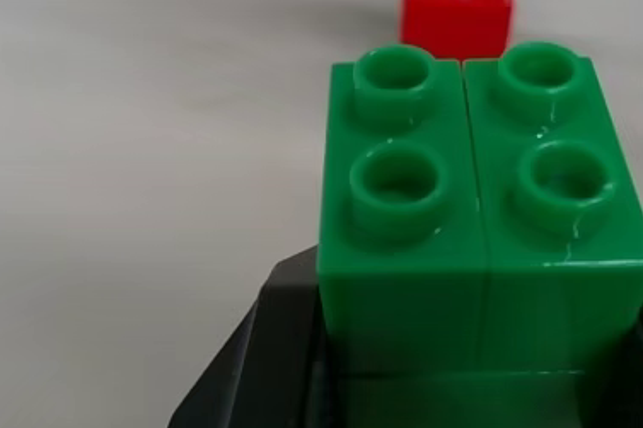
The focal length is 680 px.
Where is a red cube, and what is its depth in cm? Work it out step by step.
Position in the image: (456, 2)
Endpoints: (402, 0), (511, 7)
Size in the image = √((511 − 402)² + (7 − 0)²) = 109 px
True size ≈ 3.0 cm
Depth = focal length × true size / size in the image = 680 × 3.0 / 109 = 18.7 cm
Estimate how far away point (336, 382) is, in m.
0.077
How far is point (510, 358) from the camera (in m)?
0.075
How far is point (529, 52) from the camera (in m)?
0.083
